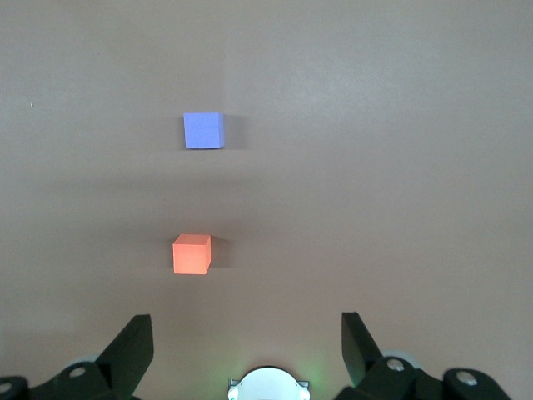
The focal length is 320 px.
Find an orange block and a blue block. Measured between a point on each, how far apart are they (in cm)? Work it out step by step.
Orange block: at (191, 249), depth ≈ 60.6 cm
Blue block: at (204, 127), depth ≈ 55.5 cm
Offset in the image plane ≈ 22.1 cm
Depth offset = 60.6 - 55.5 = 5.1 cm
Distance = sqrt(offset in the image plane^2 + depth offset^2) = sqrt(22.1^2 + 5.1^2) = 22.7 cm
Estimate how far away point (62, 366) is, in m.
0.743
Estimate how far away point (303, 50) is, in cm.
57.8
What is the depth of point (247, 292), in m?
0.689
